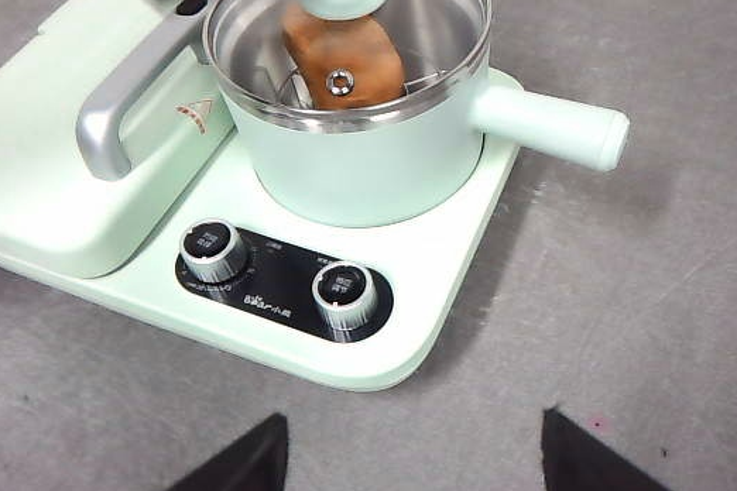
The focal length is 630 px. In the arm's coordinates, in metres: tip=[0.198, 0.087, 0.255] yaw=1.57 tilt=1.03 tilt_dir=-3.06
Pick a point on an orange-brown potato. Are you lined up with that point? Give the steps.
Orange-brown potato: at (345, 58)
Spot straight below the gripper: below the picture
Offset right in the picture: about -0.050 m
Offset up in the picture: about 0.257 m
Picture right, in the arm's axes = (cos(yaw), sin(yaw)) = (cos(1.57), sin(1.57)) = (0.001, 1.000)
Picture up, in the arm's axes = (-sin(yaw), cos(yaw)) = (-1.000, 0.001)
Move = offset right * picture right + offset up * picture up = -0.050 * (0.001, 1.000) + 0.257 * (-1.000, 0.001) = (-0.257, -0.050) m
Target = tip + move = (0.198, 0.087) + (-0.257, -0.050) = (-0.059, 0.037) m
Distance to move = sqrt((-0.257)^2 + (-0.050)^2) = 0.262 m
Lined up (within 0.02 m)? 0.262 >= 0.02, so no
